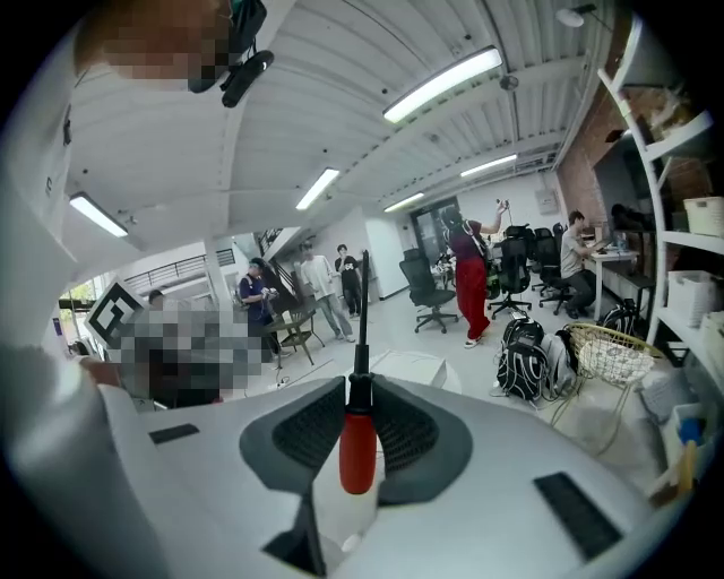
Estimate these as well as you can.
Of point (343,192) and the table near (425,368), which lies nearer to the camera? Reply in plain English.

Depth-wise, of point (343,192) and the table near (425,368), the nearer is the table near (425,368).

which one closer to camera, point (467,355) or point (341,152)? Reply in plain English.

Looking at point (467,355) and point (341,152), the camera sits closer to point (467,355).

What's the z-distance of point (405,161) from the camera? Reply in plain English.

Point (405,161) is at a depth of 2.63 m.

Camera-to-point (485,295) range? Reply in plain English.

In this image, the depth of point (485,295) is roughly 1.48 m.

